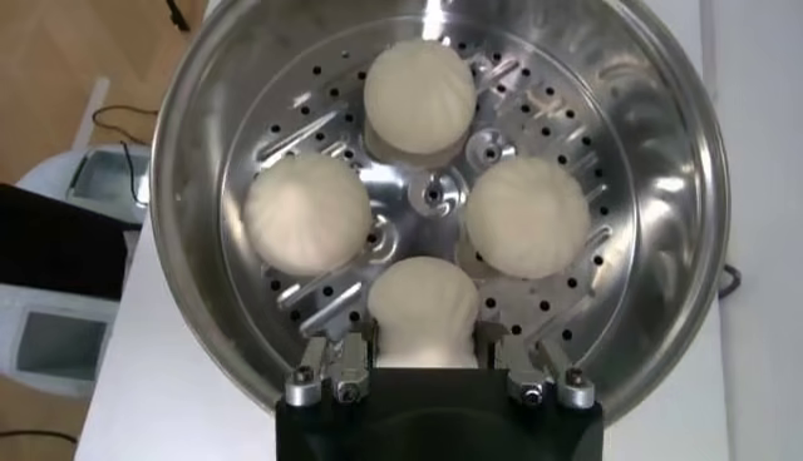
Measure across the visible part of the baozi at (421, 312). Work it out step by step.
Actual size ≈ 6.0 cm
Edge pixels: (370, 312), (477, 312)
Size in pixels = 477 - 370 = 107 px
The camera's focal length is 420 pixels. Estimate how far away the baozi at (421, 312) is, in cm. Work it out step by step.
Depth = focal length · actual size / size in pixels = 420 · 6.0 / 107 = 23.6 cm
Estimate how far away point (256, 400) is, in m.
0.178
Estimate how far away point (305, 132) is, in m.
0.289
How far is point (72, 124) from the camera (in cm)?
124.0
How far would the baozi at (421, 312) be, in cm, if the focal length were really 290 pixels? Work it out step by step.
Depth = focal length · actual size / size in pixels = 290 · 6.0 / 107 = 16.3 cm
